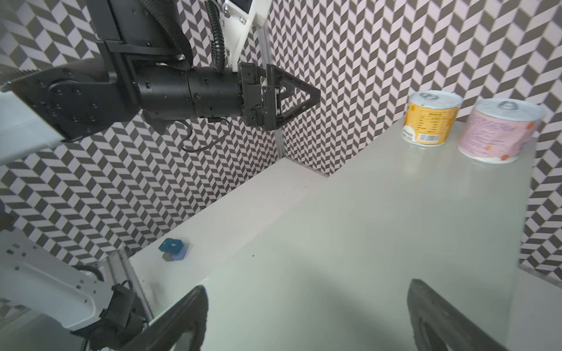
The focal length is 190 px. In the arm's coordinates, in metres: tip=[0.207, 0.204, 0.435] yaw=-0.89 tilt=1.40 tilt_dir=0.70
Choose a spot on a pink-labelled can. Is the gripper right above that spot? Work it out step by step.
Pink-labelled can: at (502, 122)
Where the gripper would land: below the image
Offset right in the image ≈ 0.255 m
Offset up in the image ≈ 0.187 m
Image right, in the arm's axes = (cos(yaw), sin(yaw)) = (cos(-0.89), sin(-0.89)) = (0.629, -0.777)
Image up, in the arm's axes = (-sin(yaw), cos(yaw)) = (0.777, 0.629)
Move = offset right × image right + offset up × image up = 0.255 × (0.629, -0.777) + 0.187 × (0.777, 0.629) = (0.306, -0.081) m
Goal = tip + move = (0.207, 0.204) + (0.306, -0.081) = (0.513, 0.123) m
Length of the move = √(0.306² + (-0.081)²) = 0.317 m
Lined up (within 0.02 m)? 0.317 ≥ 0.02, so no
